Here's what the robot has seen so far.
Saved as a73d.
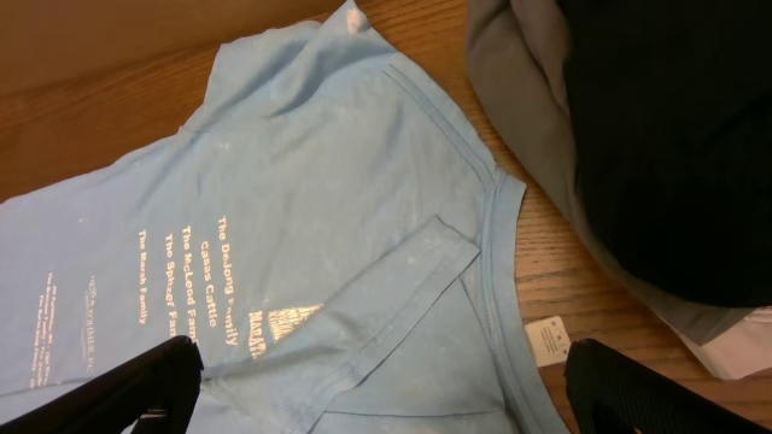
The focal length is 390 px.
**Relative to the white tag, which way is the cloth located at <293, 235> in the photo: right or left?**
Left.

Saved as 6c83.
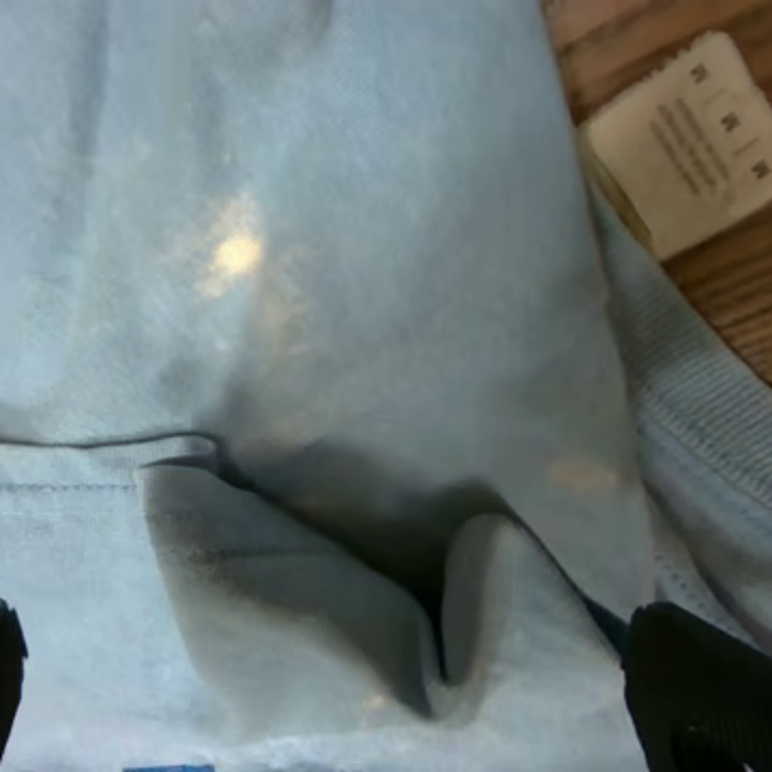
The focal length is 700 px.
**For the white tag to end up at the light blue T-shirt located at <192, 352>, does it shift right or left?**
Left.

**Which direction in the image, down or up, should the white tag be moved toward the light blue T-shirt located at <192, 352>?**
Down.

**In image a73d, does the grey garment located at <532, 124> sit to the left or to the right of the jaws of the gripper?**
Right.

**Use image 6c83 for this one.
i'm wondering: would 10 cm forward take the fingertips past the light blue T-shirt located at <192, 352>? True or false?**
True.

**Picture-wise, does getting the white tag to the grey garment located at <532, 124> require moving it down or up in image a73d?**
Up.

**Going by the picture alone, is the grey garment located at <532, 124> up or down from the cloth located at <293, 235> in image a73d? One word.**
Up.

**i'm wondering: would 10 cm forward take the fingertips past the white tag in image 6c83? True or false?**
True.

